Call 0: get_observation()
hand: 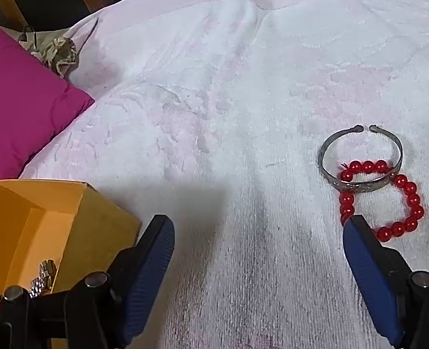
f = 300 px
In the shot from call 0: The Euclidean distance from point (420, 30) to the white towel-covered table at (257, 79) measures 206 mm.
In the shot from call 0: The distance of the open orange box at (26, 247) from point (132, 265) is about 282 mm.
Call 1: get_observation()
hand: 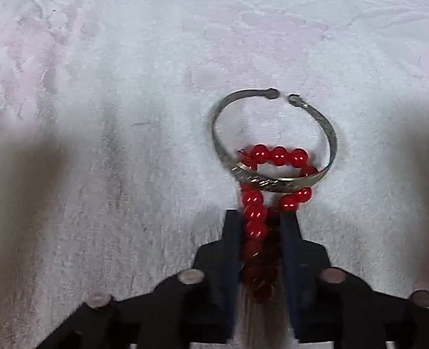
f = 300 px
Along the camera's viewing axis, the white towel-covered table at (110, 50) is 178 mm out.
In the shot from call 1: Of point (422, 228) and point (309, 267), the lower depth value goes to point (309, 267).
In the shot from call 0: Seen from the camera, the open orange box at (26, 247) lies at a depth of 291 mm.
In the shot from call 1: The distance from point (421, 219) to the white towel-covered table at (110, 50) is 210 mm.
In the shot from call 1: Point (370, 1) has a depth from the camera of 219 mm.
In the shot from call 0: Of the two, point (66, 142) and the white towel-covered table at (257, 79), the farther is point (66, 142).
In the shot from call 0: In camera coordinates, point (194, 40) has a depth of 455 mm.
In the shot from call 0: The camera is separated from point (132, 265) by 92 mm.
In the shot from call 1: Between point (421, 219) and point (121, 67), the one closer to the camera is point (421, 219).
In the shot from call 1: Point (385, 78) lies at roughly 168 mm from the camera.
